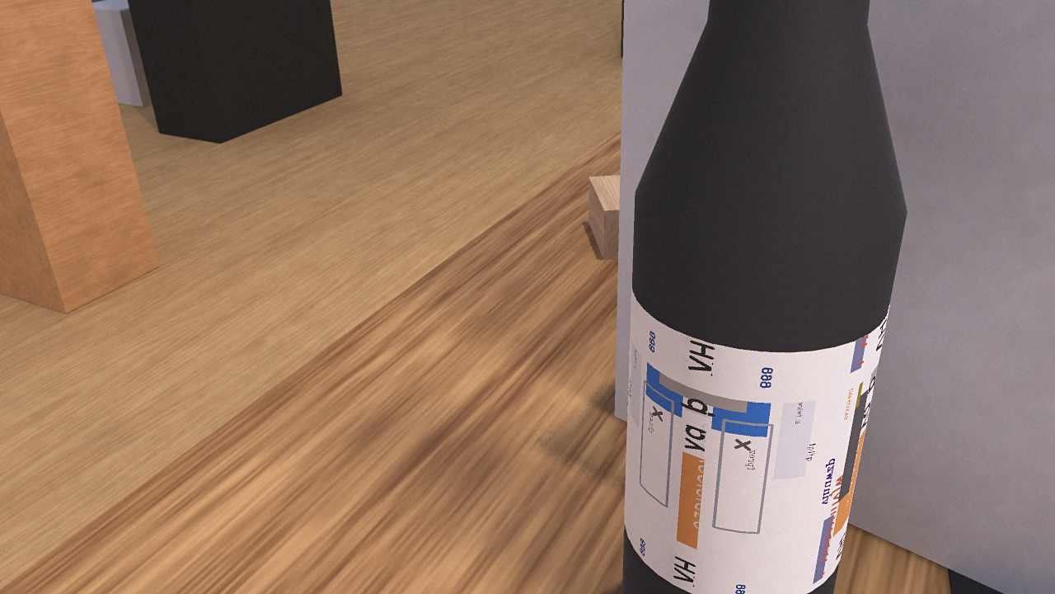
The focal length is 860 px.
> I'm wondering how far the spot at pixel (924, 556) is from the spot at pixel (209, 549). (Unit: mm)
239 mm
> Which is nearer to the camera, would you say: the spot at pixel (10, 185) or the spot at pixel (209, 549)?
the spot at pixel (209, 549)
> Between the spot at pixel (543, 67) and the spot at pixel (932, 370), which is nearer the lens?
the spot at pixel (932, 370)
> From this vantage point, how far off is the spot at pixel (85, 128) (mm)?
1659 mm
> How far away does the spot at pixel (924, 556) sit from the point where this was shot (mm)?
281 mm
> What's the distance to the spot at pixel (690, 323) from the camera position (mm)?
187 mm
